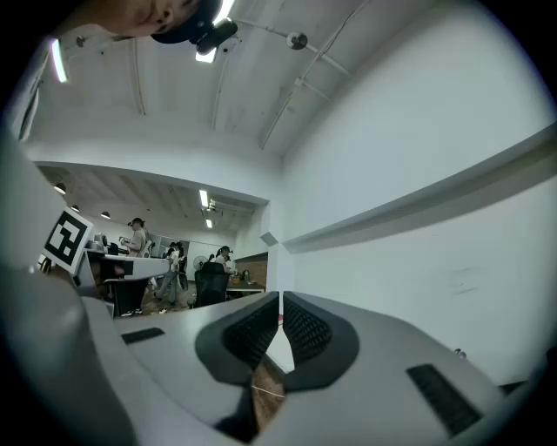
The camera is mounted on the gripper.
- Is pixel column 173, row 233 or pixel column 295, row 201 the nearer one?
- pixel column 295, row 201
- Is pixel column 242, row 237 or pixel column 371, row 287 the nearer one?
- pixel column 371, row 287
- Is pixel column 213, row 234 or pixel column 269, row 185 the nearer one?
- pixel column 269, row 185
